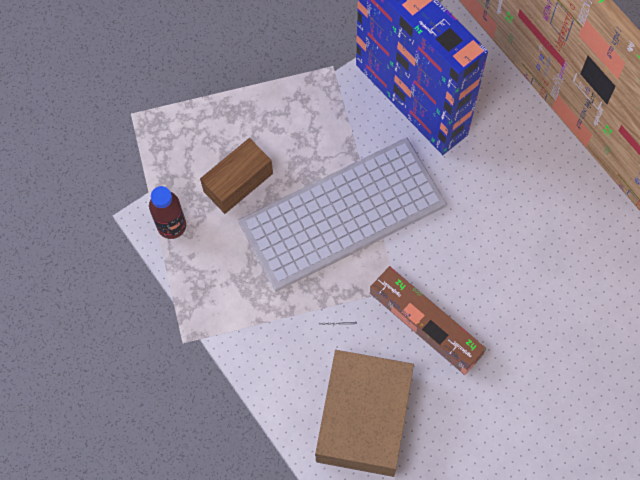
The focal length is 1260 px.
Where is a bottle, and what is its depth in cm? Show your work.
Position in the image: (167, 213)
Endpoints: (152, 217), (181, 207)
Span in the image = sqrt((181 - 152)^2 + (217 - 207)^2) = 31 px
Physical span ≈ 4.6 cm
Depth = focal length * physical span / span in the image = 1260 * 4.6 / 31 = 187.0 cm
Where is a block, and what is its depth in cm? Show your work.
Position in the image: (237, 175)
Endpoints: (210, 198), (264, 153)
Span in the image = sqrt((264 - 210)^2 + (198 - 153)^2) = 70 px
Physical span ≈ 10.8 cm
Depth = focal length * physical span / span in the image = 1260 * 10.8 / 70 = 194.4 cm
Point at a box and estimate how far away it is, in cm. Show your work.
Position in the image: (427, 320)
Endpoints: (377, 278), (476, 362)
Span in the image = sqrt((476 - 377)^2 + (362 - 278)^2) = 130 px
Physical span ≈ 19.4 cm
Depth = focal length * physical span / span in the image = 1260 * 19.4 / 130 = 188.0 cm
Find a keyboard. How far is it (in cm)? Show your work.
Position in the image: (341, 214)
Endpoints: (256, 256), (426, 171)
Span in the image = sqrt((426 - 256)^2 + (256 - 171)^2) = 190 px
Physical span ≈ 30.0 cm
Depth = focal length * physical span / span in the image = 1260 * 30.0 / 190 = 198.9 cm
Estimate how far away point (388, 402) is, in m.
1.797
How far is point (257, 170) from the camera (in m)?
1.937
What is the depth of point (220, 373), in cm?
261.2
